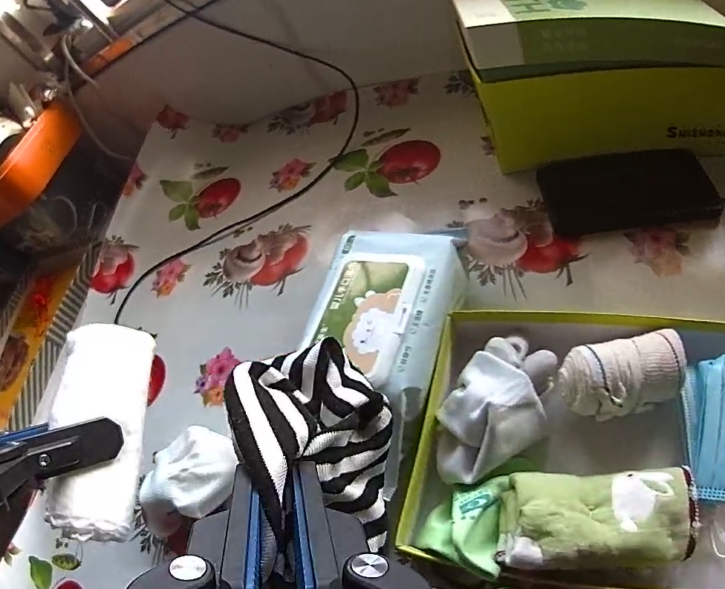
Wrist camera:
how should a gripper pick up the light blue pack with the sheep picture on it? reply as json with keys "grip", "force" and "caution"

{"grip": "grasp across the narrower sides", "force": "gentle to moderate", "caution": "the pack looks soft, so avoid squeezing hard or popping the lid open"}

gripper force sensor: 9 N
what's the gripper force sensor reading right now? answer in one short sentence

the gripper force sensor reads 9 N.

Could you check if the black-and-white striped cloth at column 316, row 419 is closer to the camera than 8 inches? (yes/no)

Yes

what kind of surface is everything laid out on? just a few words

a table cover with fruit and flower prints

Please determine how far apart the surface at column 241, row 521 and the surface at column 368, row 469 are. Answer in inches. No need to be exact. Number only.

2

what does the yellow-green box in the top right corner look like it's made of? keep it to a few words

cardboard

